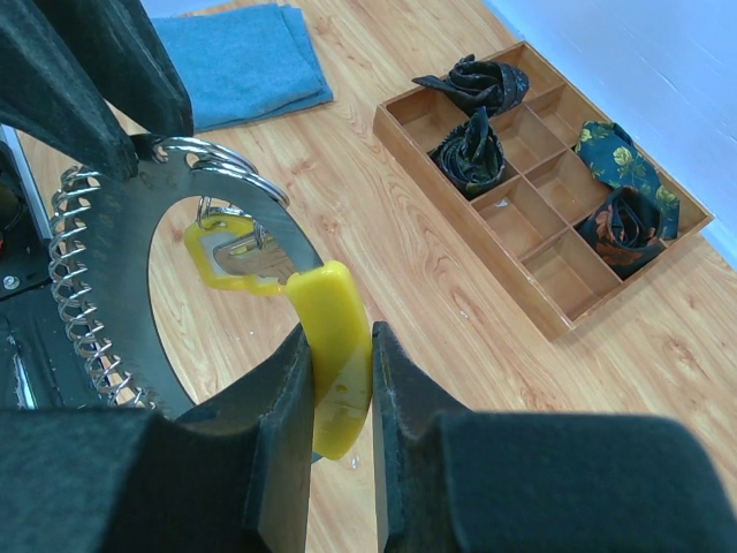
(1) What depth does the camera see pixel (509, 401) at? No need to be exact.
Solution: Around 46 cm
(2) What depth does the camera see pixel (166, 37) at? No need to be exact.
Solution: Around 60 cm
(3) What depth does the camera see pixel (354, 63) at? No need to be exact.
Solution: Around 64 cm
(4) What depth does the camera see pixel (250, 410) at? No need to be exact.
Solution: Around 8 cm
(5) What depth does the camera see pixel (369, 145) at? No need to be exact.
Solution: Around 59 cm
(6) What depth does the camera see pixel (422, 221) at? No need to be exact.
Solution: Around 54 cm
